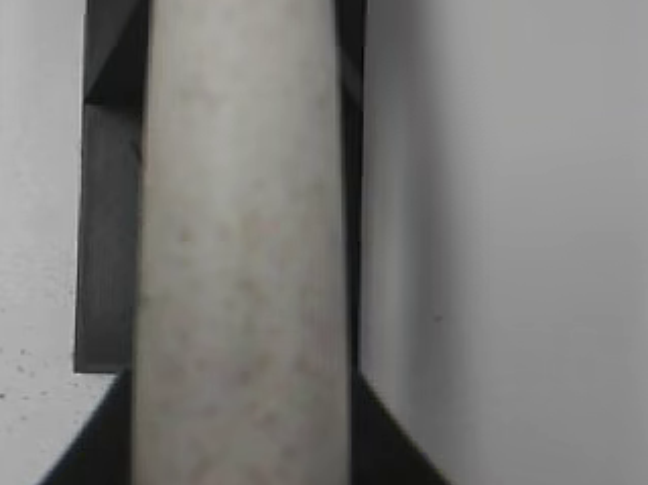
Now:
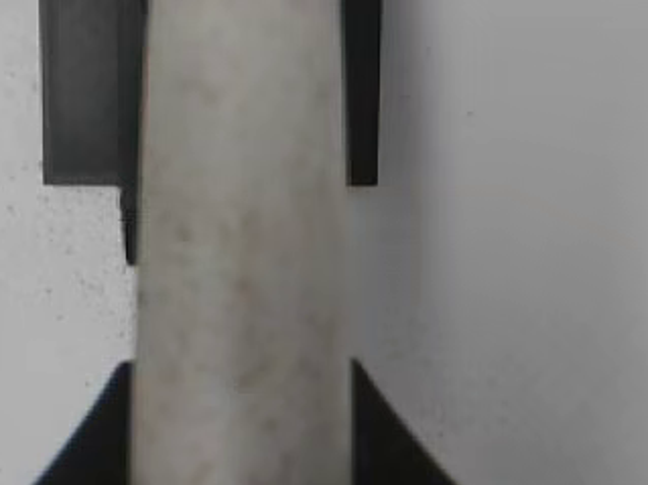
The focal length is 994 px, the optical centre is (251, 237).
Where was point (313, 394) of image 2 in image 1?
moved
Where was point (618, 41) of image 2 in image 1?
[565, 257]
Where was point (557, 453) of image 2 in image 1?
out of view
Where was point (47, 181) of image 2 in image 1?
[77, 370]
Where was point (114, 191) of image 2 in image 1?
hidden
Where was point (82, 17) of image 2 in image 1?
[113, 232]
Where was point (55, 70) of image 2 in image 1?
[89, 275]
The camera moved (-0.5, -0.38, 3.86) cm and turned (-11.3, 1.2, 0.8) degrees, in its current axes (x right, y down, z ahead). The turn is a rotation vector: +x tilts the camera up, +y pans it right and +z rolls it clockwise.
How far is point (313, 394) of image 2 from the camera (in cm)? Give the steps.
Same point in image 1: it moved, so can't triangulate
Estimated depth ≈ 8.8 cm
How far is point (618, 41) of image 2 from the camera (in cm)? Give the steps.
Same point in image 1: (565, 257)
Lens distortion: small
Corrected for the turn = (565, 257) rotated by (11.3, -1.2, -0.8) degrees = (546, 55)
Disparity in x = 546 − 618 = -72 px
Pixels from centre = 546 − 251 = 295 px
Depth = (focal length × move right − pixels from centre × move ahead) / disparity = (994 × (-0.5) − 295 × 3.86) / (-72) = (-497 − 1138.7) / (-72) = -1635.7 / (-72) = 22.7 cm
